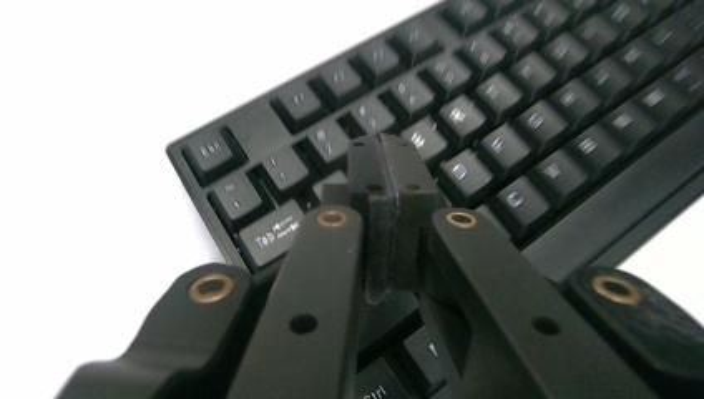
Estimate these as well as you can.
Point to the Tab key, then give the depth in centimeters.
(x=274, y=233), 11.8 cm
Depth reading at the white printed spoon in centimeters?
I can't see the white printed spoon here.
